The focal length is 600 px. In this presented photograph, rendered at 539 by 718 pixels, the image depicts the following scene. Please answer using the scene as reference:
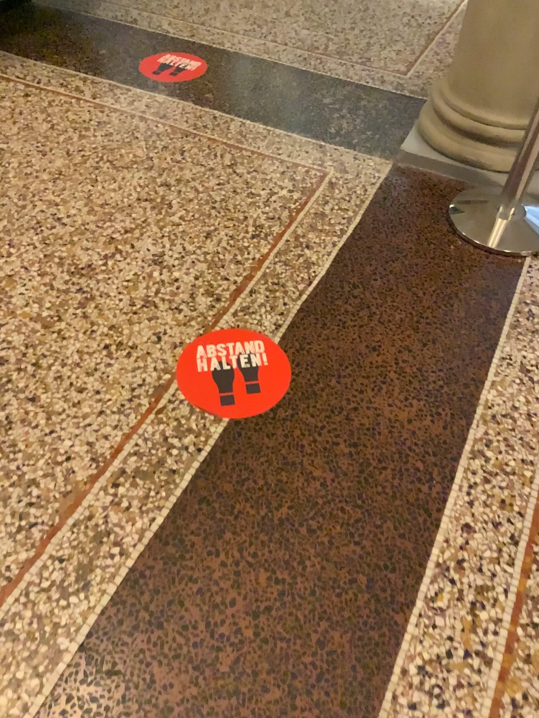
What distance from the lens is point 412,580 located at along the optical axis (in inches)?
47.9

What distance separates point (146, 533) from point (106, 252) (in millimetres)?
927

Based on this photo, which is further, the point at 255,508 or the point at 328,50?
the point at 328,50

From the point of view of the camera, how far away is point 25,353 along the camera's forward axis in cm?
157

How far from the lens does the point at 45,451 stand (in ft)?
4.51

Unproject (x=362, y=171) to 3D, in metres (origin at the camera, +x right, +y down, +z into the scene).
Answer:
(0.34, -0.66, 2.20)

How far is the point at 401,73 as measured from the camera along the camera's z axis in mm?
2787

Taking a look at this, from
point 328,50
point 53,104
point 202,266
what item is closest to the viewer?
point 202,266

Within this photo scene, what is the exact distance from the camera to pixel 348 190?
211cm

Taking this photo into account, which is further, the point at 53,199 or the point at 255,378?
the point at 53,199

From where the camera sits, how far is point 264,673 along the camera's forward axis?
109 centimetres

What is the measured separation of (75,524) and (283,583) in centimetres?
45

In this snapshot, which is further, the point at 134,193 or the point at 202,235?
the point at 134,193

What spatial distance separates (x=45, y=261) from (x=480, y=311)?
1293 millimetres

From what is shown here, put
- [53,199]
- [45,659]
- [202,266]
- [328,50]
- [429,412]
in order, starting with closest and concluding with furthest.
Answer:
[45,659] < [429,412] < [202,266] < [53,199] < [328,50]

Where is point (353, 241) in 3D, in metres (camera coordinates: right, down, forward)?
(0.27, -0.35, 1.92)

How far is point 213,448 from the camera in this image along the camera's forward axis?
55.4 inches

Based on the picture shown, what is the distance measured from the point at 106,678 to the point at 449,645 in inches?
25.1

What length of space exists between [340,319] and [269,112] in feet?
3.93

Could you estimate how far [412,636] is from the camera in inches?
45.0

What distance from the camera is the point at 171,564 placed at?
1.22 metres

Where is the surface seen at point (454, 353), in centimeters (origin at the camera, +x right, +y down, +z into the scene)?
(50, 1, 162)

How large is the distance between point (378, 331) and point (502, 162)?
88 cm
